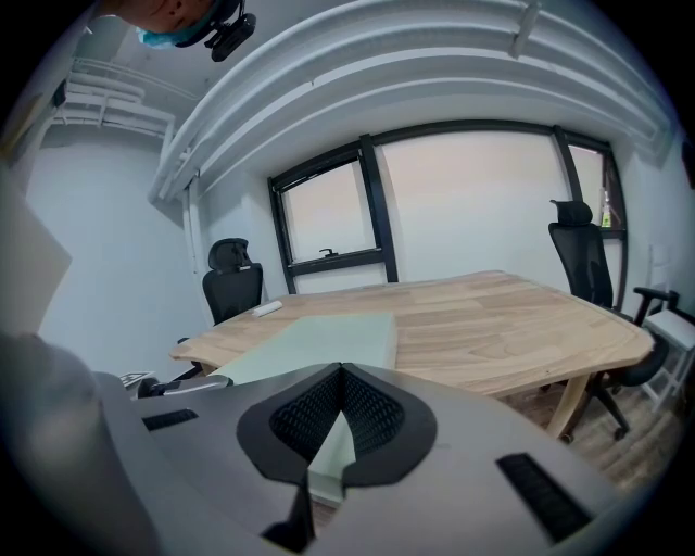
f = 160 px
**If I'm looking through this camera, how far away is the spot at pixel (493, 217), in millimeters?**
843

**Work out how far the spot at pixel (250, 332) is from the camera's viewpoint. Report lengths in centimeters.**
51.9

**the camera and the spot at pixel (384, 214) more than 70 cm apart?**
Yep

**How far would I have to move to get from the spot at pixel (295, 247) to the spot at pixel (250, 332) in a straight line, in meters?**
0.997

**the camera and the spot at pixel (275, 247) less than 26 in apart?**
Nope

